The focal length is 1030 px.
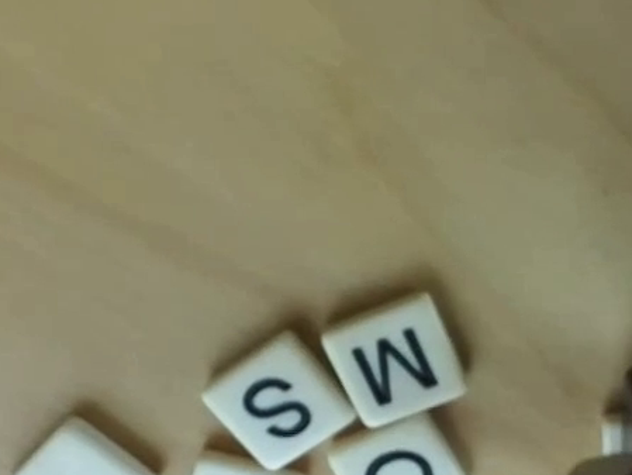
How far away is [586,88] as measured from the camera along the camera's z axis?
14.8 centimetres

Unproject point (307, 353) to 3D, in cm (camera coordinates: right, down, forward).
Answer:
(-0.1, 1.8, 16.5)

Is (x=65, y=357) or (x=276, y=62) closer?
(x=276, y=62)

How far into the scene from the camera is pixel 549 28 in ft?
0.480

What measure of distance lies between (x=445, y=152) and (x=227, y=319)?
0.044 m

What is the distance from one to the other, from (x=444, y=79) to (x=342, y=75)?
0.015 m

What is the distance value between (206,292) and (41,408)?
0.035 metres

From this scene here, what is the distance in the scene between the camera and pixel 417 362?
0.161m

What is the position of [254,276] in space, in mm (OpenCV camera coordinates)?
(-9, 6, 165)

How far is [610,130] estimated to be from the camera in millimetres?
150

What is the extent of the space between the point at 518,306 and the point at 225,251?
0.152ft

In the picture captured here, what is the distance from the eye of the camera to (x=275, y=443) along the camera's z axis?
17.0 centimetres

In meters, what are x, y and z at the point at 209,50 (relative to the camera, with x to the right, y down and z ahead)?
(-0.015, -0.026, 0.154)

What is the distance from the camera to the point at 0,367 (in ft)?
0.577

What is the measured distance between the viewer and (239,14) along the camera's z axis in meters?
0.152

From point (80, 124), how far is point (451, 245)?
0.187 ft

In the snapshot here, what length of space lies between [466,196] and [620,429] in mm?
48

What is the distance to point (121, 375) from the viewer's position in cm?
17.4

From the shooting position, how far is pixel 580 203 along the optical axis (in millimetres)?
154
